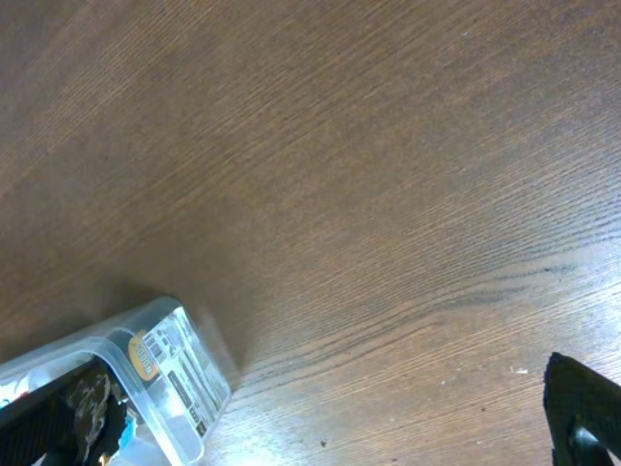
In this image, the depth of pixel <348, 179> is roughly 0.298m.
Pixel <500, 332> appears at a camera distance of 0.304m.
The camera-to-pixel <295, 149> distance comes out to 0.300m.
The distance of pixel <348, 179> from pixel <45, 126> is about 0.255m.
